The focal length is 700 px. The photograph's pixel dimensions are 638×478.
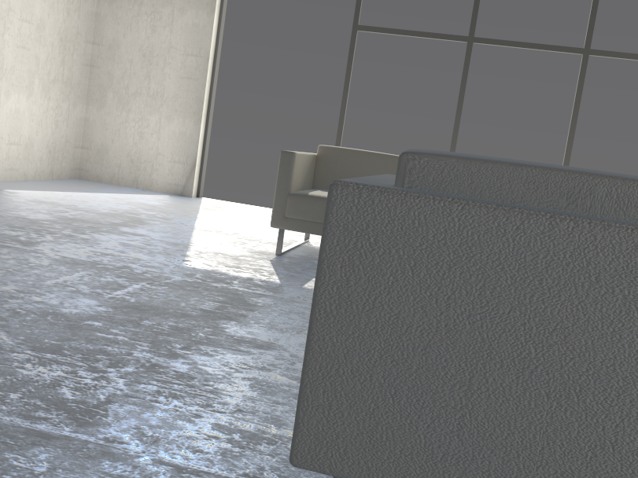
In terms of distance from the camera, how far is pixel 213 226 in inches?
188

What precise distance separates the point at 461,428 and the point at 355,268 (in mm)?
271

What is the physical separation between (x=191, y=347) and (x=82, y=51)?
518 centimetres

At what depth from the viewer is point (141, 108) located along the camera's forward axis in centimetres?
653

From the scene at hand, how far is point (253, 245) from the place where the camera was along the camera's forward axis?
4176 millimetres

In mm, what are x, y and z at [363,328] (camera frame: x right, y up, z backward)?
(65, -129, -1014)

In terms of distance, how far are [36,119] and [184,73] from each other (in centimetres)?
138

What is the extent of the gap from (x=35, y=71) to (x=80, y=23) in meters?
0.81

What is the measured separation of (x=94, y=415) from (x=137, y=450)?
7.2 inches

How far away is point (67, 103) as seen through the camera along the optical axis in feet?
20.8

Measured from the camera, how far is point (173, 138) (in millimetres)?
6502

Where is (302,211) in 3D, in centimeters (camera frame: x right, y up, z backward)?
(-9, 15, -388)

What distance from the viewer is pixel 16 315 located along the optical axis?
83.4 inches

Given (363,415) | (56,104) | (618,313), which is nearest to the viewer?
(618,313)

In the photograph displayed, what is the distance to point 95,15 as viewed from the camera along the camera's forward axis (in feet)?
21.4

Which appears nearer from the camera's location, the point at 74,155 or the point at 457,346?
the point at 457,346

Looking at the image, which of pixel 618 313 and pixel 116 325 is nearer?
pixel 618 313

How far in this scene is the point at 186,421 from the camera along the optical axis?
5.07 feet

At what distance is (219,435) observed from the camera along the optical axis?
150 cm

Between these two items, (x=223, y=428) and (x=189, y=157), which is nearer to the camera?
(x=223, y=428)

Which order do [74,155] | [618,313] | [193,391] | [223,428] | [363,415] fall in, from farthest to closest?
[74,155] > [193,391] > [223,428] > [363,415] > [618,313]

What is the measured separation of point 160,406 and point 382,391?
2.49 feet

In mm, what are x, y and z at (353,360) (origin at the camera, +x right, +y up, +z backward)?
(50, -177, -1022)
